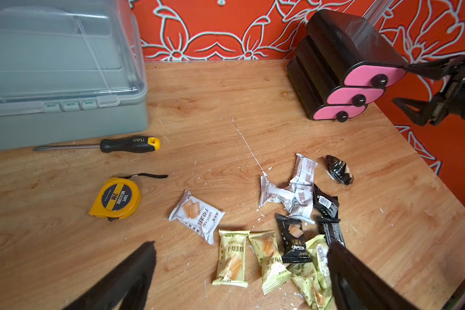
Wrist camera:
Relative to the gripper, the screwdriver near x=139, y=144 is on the left.
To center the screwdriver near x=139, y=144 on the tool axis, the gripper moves 7.3 inches left and 1.9 inches down.
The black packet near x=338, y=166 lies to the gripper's right.
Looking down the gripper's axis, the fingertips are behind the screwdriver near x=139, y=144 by 9.1 inches.
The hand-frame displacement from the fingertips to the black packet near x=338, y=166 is 9.4 inches right, 5.3 inches down and 11.6 inches forward.
